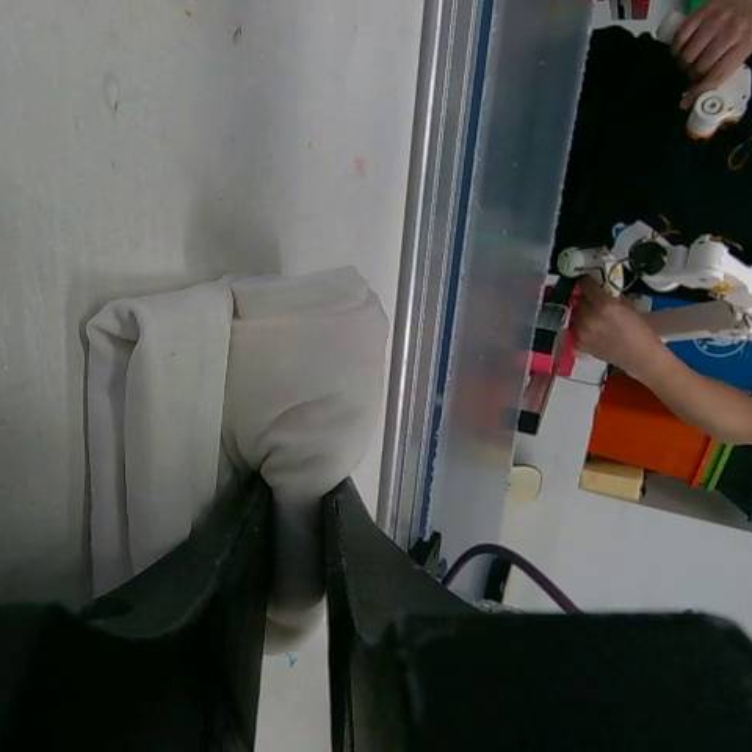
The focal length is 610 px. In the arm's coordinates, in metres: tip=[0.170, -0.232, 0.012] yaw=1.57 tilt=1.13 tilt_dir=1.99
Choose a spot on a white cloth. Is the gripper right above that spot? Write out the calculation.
White cloth: at (257, 367)
Going straight down, the gripper lands at: (262, 470)
Gap right in the image ≈ -0.016 m
Gap up in the image ≈ 0.038 m
Image right, in the arm's axes = (cos(yaw), sin(yaw)) = (cos(1.57), sin(1.57)) = (0.001, 1.000)
Image up, in the arm's axes = (-sin(yaw), cos(yaw)) = (-1.000, 0.001)
Move = gap right · image right + gap up · image up = -0.016 · (0.001, 1.000) + 0.038 · (-1.000, 0.001) = (-0.038, -0.016) m
Goal = tip + move = (0.170, -0.232) + (-0.038, -0.016) = (0.132, -0.248) m
Distance to move = √((-0.038)² + (-0.016)²) = 0.041 m
Lined up (within 0.02 m)? 0.041 ≥ 0.02, so no
